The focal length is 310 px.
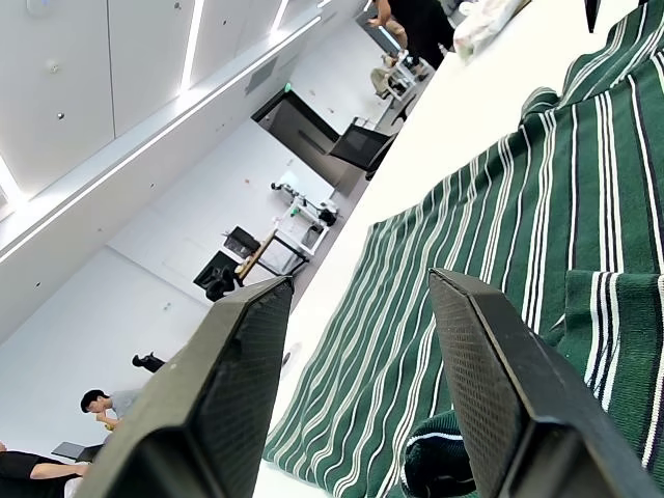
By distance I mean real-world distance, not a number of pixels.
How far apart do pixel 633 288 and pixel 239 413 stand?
0.157m

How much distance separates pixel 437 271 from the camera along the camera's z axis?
0.096 meters

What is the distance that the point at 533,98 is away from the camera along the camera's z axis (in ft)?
1.067

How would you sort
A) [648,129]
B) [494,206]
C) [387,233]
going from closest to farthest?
[648,129], [494,206], [387,233]

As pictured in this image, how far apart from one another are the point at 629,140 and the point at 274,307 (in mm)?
250

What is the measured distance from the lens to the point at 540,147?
11.03 inches

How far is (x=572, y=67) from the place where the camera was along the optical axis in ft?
1.013

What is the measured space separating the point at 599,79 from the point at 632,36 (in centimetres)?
5.1

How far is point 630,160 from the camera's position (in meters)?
0.189

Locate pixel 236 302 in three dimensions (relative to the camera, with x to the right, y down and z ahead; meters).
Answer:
(-0.026, 0.009, 0.074)

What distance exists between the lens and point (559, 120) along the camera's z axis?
0.274 m

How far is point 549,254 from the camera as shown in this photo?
0.654ft

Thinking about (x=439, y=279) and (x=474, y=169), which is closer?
(x=439, y=279)

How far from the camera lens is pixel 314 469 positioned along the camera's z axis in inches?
10.24

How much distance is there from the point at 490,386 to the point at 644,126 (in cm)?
23.5

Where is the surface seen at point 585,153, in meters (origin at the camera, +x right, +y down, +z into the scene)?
(0.173, -0.082, 0.227)

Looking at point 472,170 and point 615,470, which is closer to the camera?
point 615,470

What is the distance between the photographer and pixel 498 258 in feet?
0.784

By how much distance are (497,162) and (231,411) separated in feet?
1.131

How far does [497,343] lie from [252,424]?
0.054m

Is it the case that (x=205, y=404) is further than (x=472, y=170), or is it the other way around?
(x=472, y=170)

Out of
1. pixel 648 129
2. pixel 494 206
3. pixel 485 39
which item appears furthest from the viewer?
pixel 485 39

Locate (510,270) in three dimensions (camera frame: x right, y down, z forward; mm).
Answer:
(116, 3, 220)
